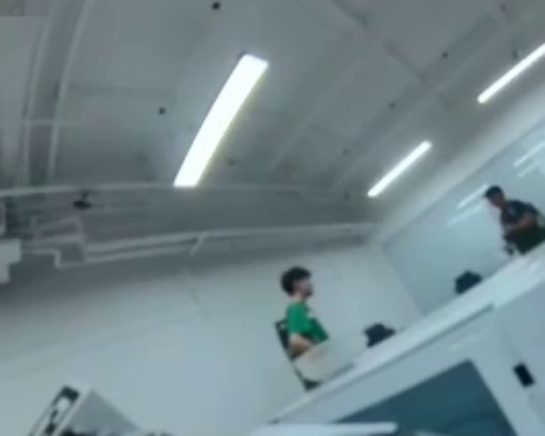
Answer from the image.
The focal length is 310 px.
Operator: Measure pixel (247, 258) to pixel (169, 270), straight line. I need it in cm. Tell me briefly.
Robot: Pixel (169, 270) lies at a distance from pixel (247, 258) of about 105cm.
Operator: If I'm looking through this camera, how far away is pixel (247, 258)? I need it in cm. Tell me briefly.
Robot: The z-distance from the camera to pixel (247, 258) is 430cm.
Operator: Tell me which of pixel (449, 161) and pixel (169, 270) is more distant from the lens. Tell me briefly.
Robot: For pixel (449, 161) versus pixel (169, 270), the deeper object is pixel (449, 161).
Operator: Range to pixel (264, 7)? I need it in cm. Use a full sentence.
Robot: The distance between the camera and pixel (264, 7) comes out to 268cm.
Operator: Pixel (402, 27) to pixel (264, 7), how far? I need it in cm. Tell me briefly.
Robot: A string stretched from pixel (402, 27) to pixel (264, 7) would measure 177cm.
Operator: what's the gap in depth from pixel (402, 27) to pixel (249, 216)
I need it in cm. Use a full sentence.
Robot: The depth of pixel (249, 216) minus the depth of pixel (402, 27) comes out to 107cm.
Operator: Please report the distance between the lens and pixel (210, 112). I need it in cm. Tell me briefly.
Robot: Looking through the camera, pixel (210, 112) is about 227cm away.
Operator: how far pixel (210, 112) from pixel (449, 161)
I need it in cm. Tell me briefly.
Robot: Measured point to point, pixel (210, 112) and pixel (449, 161) are 421cm apart.
